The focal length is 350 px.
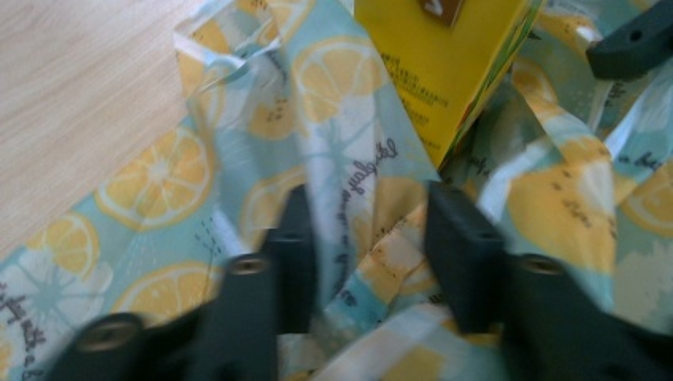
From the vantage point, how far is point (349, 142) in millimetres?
94

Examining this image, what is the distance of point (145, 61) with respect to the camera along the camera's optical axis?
0.642 feet

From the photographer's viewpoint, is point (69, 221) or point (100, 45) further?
point (100, 45)

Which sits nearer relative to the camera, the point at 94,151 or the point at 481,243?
the point at 481,243

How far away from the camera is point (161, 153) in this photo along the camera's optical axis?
6.44 inches

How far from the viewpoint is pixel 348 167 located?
0.093m

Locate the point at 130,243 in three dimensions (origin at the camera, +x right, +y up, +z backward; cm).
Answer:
(-8.7, -2.2, -14.5)

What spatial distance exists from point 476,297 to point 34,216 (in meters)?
0.187

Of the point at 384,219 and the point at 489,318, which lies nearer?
the point at 489,318

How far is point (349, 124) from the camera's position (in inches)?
3.73

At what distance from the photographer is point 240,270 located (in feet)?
0.224

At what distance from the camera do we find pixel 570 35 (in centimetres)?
14.9

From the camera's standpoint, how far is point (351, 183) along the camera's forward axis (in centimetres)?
9.2

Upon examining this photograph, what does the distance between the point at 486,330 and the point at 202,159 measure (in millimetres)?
135

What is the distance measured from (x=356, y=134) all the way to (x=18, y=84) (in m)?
0.208

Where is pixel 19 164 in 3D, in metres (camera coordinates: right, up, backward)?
(-0.155, 0.013, -0.167)

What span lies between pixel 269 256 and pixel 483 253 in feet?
0.145

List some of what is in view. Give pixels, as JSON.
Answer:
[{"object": "carton", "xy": [435, 54]}]
